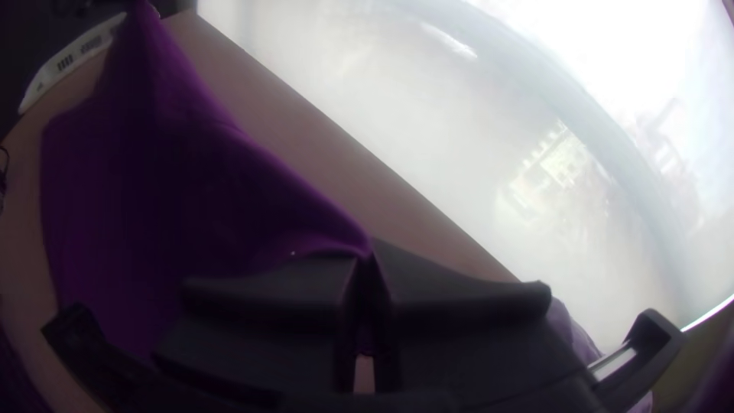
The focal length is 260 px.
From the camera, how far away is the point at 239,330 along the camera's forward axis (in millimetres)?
34

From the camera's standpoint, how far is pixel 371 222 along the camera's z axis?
29.7cm

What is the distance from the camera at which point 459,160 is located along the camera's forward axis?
0.41 m

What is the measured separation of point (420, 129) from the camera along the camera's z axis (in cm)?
43.0

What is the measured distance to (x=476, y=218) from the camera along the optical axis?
43.2 centimetres

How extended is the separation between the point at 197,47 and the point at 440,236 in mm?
569

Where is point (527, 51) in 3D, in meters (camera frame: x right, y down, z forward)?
(0.205, -0.160, 0.265)

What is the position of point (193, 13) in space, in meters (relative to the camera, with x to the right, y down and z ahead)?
(-0.484, -0.450, 0.502)

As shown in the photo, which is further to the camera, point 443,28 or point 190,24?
point 190,24

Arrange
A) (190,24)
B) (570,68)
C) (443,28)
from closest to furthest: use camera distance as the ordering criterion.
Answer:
(570,68) < (443,28) < (190,24)

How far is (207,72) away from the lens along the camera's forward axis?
1.235 feet

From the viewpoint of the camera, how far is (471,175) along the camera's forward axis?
1.342 ft

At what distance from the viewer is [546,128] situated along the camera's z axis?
299 mm

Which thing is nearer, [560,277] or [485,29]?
[485,29]

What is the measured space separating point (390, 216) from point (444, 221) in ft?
0.24

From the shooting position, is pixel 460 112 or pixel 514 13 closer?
pixel 514 13

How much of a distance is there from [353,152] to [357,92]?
0.17m

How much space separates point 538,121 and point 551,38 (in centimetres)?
11.8

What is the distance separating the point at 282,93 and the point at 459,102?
27.2 cm

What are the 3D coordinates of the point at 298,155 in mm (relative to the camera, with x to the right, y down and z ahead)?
(-88, -25, 325)

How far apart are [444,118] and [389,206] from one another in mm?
178

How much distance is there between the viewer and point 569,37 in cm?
21.5

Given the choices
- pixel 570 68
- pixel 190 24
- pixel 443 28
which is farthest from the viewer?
pixel 190 24
